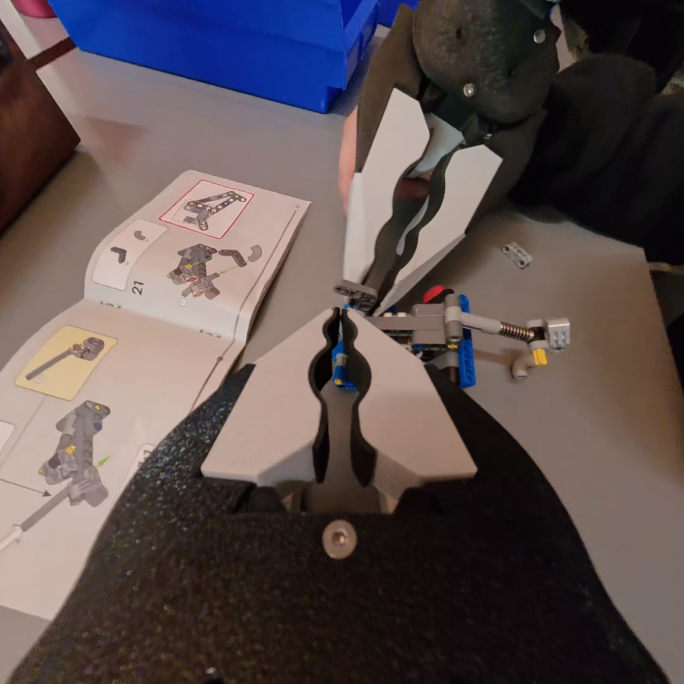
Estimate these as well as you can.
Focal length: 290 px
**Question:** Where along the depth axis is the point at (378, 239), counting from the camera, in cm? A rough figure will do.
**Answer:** 15

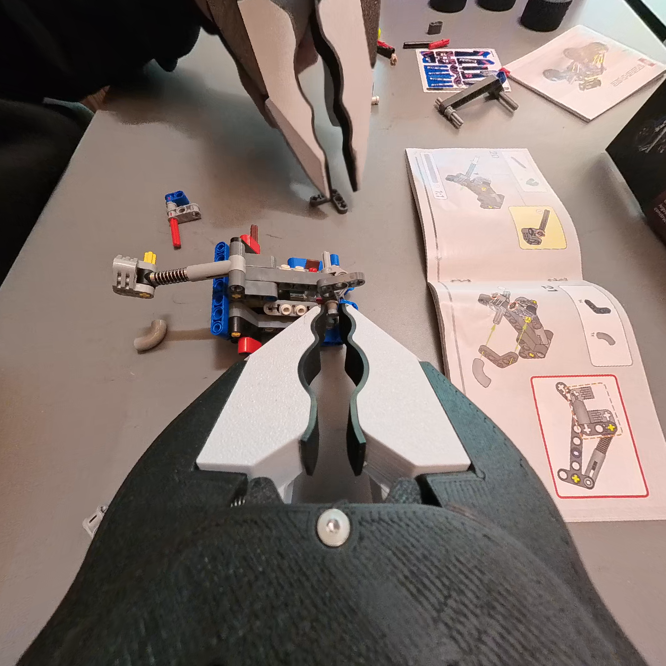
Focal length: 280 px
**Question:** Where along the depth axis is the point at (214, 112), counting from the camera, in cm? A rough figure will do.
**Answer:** 26

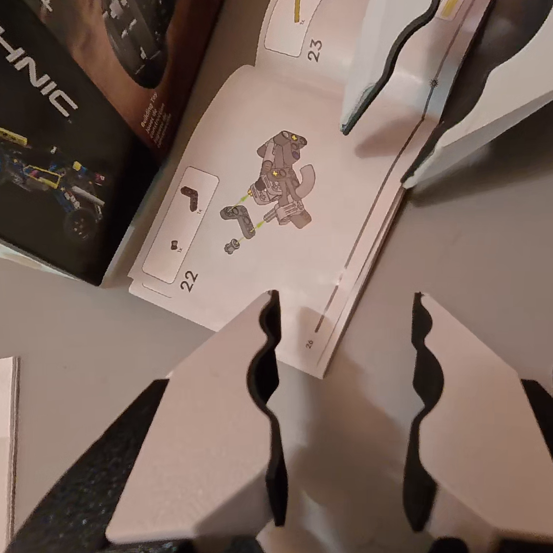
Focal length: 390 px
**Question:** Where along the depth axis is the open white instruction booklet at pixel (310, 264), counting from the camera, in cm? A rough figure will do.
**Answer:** 18

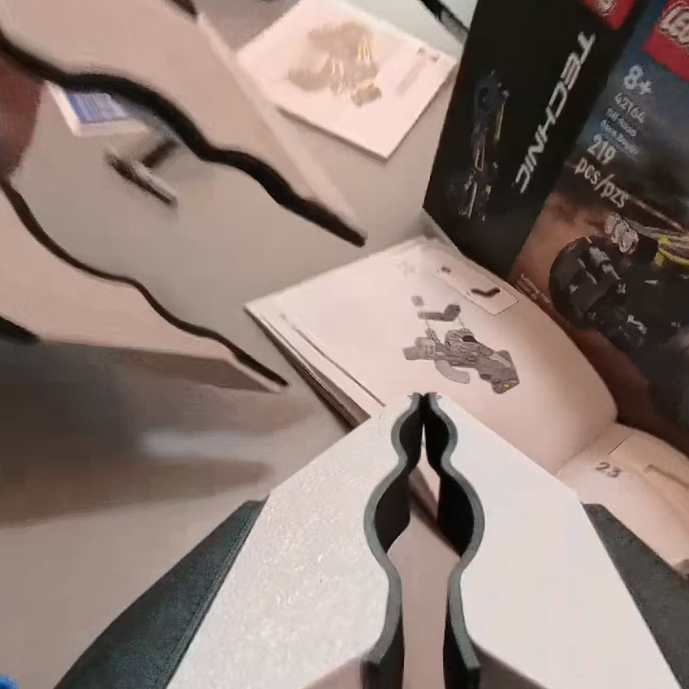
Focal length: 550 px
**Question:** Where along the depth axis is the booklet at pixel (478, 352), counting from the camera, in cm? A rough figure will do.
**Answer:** 24

